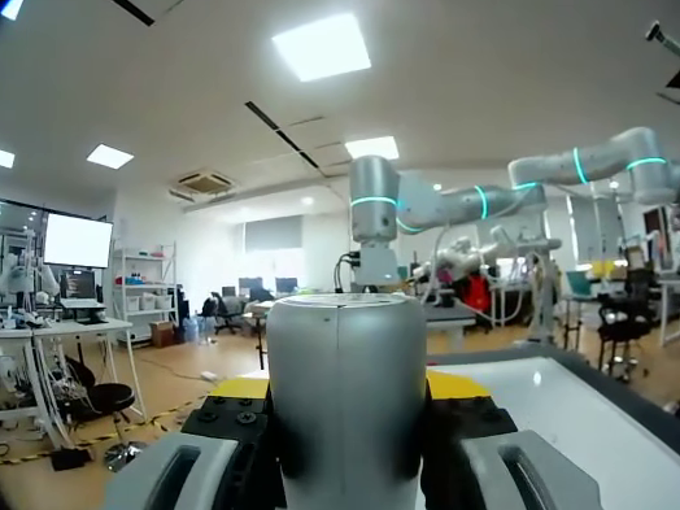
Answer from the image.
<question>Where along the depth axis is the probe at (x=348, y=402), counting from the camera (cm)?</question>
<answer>The distance from the camera to the probe at (x=348, y=402) is 6.7 centimetres.</answer>
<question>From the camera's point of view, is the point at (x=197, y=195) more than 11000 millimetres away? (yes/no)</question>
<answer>No.</answer>
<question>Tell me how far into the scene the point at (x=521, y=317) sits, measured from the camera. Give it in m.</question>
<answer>The camera sees the point at (x=521, y=317) at a depth of 3.900 metres.</answer>
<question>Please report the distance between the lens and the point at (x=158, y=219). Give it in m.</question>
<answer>Looking through the camera, the point at (x=158, y=219) is about 4.202 metres away.</answer>
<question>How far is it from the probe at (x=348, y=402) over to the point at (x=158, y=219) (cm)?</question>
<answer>A straight line from the probe at (x=348, y=402) to the point at (x=158, y=219) would be 534.0 centimetres long.</answer>
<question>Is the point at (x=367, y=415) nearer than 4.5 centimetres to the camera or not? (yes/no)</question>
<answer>No.</answer>
